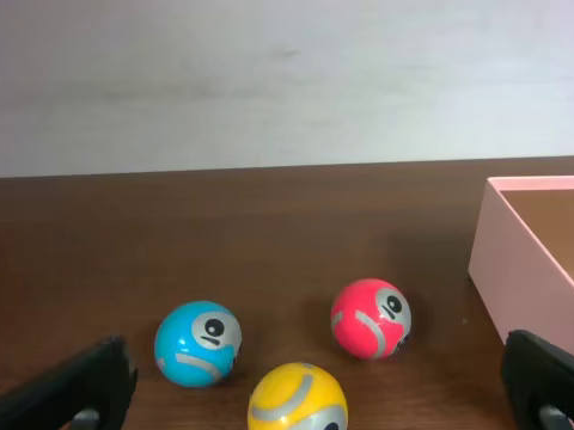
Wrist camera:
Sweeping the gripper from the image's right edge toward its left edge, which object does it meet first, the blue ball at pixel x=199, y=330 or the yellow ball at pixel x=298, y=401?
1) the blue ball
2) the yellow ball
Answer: 2
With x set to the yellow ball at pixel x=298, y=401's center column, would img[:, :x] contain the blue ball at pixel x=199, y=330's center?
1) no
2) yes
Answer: 2
